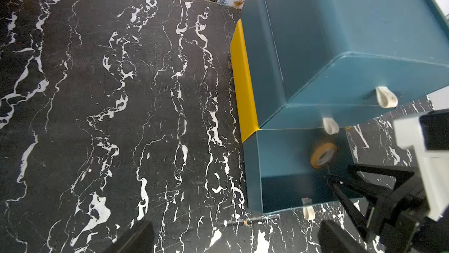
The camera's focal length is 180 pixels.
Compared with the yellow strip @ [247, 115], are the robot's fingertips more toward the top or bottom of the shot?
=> bottom
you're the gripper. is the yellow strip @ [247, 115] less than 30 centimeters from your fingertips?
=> yes
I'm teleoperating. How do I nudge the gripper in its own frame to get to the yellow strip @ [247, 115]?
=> right 1.5 centimeters, down 2.2 centimeters, forward 19.9 centimeters
